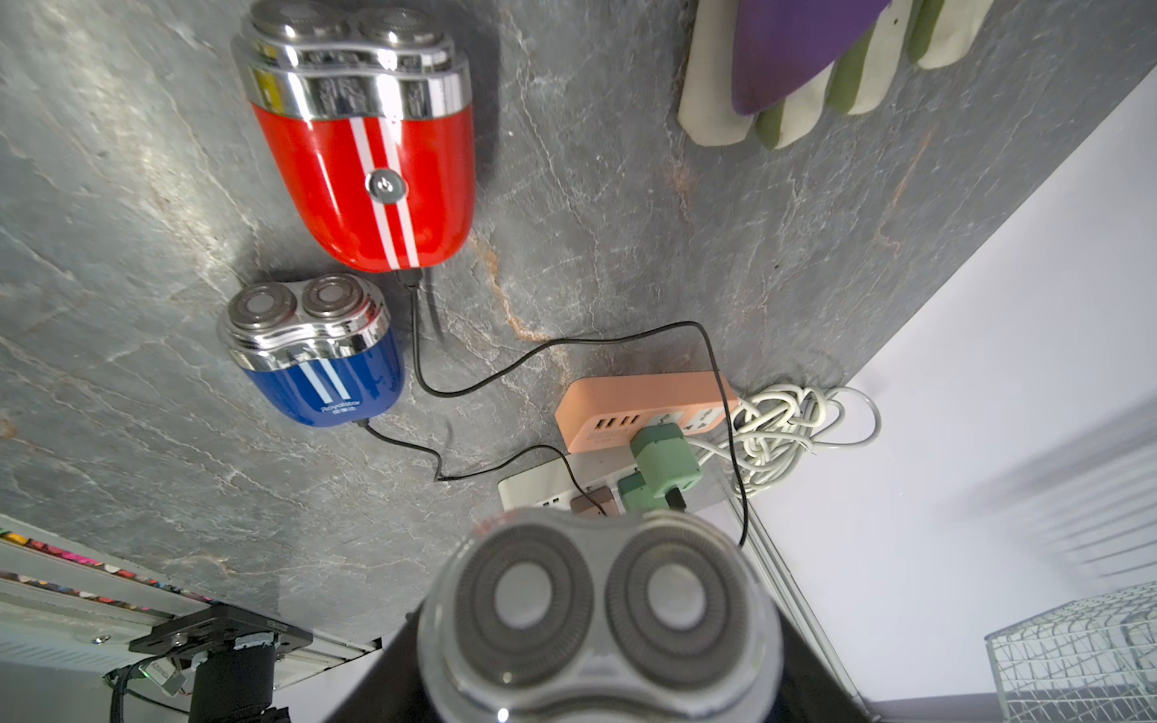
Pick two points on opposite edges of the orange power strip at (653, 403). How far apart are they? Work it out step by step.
Real size ≈ 14.1 cm
Opposite edges: (556, 419), (719, 393)
Apparent size = √((719 − 556)² + (419 − 393)²) = 165 px
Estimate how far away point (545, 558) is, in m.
0.064
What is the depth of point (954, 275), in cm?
41.7
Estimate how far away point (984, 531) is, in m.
0.478
